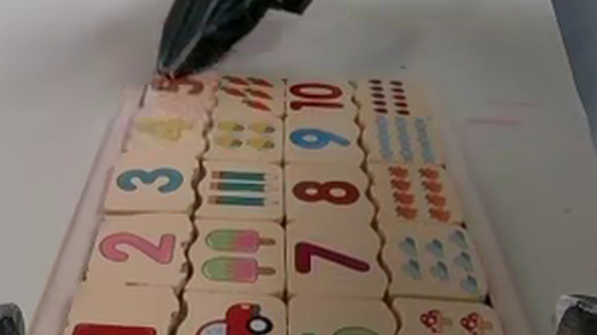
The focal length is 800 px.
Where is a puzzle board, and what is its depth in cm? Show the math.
Location: (283, 271)
Endpoints: (63, 246), (506, 268)
Apparent size = sqrt((506 - 63)**2 + (268 - 246)**2) = 444 px
True size ~ 13.1 cm
Depth = focal length * true size / apparent size = 800 * 13.1 / 444 = 23.6 cm
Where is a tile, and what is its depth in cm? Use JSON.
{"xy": [228, 331], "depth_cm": 20.4}
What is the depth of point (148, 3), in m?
0.41
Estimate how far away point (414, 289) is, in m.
0.22
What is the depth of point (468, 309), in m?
0.21
